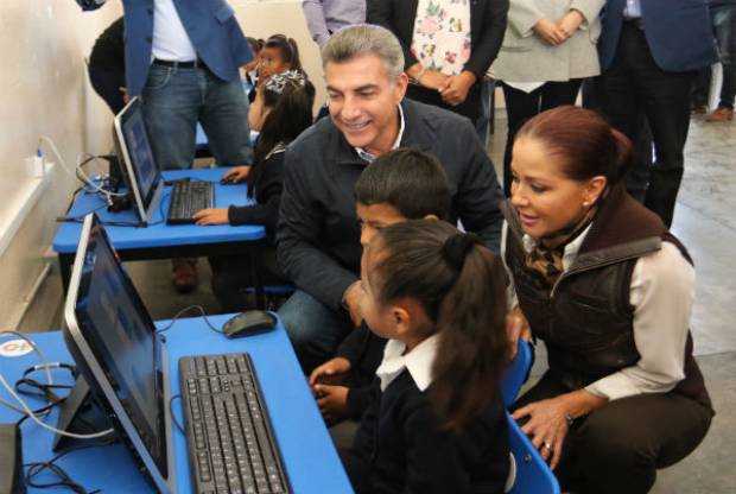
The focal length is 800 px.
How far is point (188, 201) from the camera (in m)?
2.795
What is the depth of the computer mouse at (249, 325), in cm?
179.2
